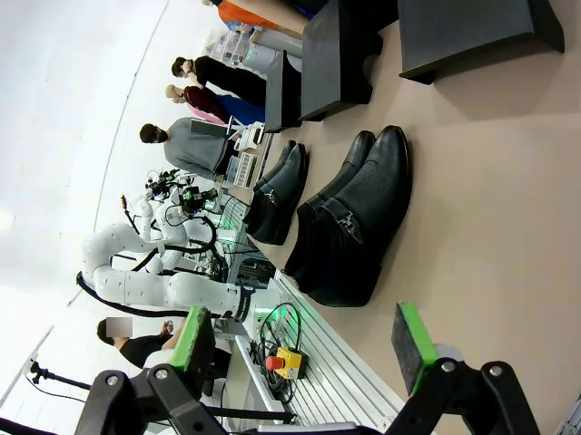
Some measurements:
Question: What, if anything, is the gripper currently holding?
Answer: Nothing.

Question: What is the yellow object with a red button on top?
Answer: It is an emergency stop box.

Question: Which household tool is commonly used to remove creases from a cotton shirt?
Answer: A clothes iron.

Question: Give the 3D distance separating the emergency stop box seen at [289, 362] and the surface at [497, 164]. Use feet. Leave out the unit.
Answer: 2.4

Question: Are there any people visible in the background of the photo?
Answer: Yes, there are.

